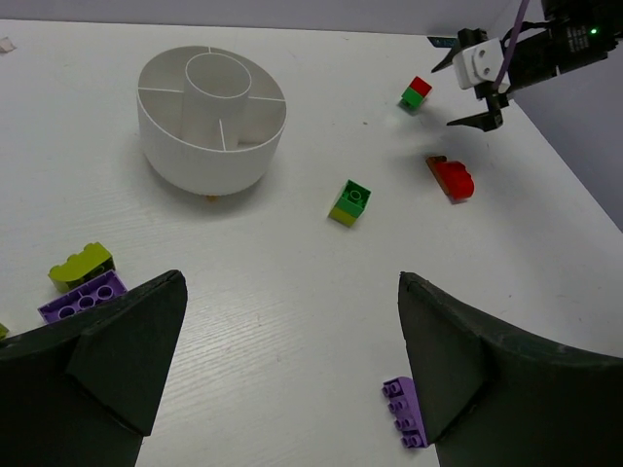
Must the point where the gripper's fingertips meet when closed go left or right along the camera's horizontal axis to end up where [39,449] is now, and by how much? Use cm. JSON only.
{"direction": "left", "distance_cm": 4.5}

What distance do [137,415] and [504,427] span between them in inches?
3.69

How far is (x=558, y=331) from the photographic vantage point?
498 millimetres

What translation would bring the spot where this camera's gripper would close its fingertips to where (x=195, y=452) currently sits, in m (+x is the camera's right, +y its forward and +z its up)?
(-0.084, 0.162, -0.161)

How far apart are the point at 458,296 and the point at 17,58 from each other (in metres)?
0.599

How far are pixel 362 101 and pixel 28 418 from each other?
60.9 cm

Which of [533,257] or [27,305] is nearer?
[27,305]

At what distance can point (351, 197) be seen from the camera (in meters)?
0.444

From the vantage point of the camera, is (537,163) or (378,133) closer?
(378,133)

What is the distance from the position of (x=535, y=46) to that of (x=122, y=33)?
53.1 cm

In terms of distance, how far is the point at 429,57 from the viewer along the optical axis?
0.740m

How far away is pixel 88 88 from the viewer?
45.4 centimetres

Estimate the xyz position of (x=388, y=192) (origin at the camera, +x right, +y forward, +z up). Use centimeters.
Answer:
(11.6, 52.5, 6.2)

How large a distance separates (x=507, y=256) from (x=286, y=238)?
32.4 centimetres

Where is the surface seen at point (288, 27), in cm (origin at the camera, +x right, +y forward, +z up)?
(-2.6, 63.8, 35.2)

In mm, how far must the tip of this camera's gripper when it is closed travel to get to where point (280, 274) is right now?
266

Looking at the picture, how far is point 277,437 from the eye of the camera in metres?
0.336

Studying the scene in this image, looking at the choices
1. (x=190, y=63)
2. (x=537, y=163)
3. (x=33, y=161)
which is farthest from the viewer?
(x=537, y=163)

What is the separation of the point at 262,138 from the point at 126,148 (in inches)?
6.08

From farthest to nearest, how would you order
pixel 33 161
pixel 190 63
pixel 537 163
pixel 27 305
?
pixel 537 163 > pixel 33 161 > pixel 190 63 > pixel 27 305

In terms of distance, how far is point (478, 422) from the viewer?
0.080 metres

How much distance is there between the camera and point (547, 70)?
1.503ft

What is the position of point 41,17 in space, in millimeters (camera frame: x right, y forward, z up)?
(-333, 480, 279)

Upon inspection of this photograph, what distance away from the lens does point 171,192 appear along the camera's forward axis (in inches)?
16.58

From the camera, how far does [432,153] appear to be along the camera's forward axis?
0.597m

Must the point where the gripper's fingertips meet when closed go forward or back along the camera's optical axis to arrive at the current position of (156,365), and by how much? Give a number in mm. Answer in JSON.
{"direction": "back", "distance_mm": 29}

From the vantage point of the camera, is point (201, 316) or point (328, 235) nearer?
point (201, 316)
